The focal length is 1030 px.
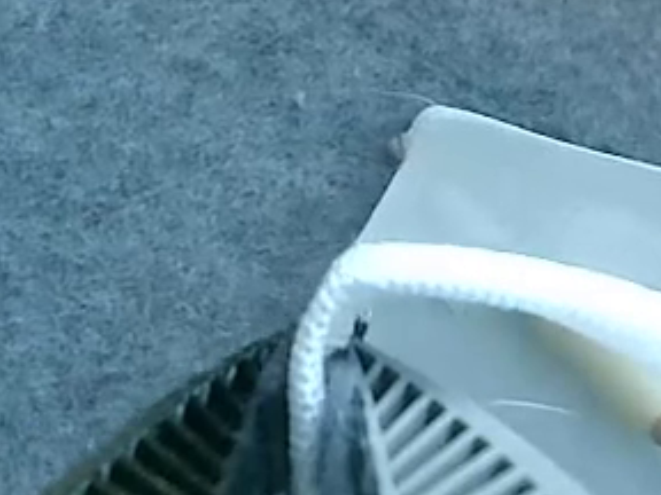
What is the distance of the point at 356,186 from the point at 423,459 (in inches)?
8.22

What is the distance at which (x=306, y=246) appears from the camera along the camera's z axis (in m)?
0.310

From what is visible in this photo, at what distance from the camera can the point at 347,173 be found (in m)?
0.313

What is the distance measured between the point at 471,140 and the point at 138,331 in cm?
11.4

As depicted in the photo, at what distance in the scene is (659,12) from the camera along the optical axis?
0.314 meters

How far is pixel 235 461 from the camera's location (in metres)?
0.113

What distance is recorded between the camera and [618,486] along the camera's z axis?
0.898 feet

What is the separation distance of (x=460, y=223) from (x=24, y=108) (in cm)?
14.1

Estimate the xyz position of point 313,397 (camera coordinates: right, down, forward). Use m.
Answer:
(-0.002, 0.018, 0.126)

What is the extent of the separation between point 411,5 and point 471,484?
9.46 inches

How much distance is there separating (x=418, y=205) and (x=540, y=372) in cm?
6.0

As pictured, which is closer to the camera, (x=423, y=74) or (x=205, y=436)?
(x=205, y=436)

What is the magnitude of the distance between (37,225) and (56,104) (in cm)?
3.9

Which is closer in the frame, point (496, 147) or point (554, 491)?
point (554, 491)

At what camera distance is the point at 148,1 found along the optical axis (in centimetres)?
32.8

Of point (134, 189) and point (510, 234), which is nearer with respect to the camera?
point (510, 234)

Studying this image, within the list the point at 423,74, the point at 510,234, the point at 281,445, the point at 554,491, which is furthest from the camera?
the point at 423,74

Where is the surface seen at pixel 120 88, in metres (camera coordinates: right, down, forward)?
(-0.066, -0.050, 0.324)

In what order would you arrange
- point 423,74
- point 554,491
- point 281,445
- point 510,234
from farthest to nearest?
1. point 423,74
2. point 510,234
3. point 281,445
4. point 554,491

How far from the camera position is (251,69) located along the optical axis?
1.055ft

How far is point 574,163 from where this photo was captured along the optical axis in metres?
0.303

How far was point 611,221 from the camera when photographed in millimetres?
288

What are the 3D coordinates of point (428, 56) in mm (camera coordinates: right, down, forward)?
(30, -59, 318)
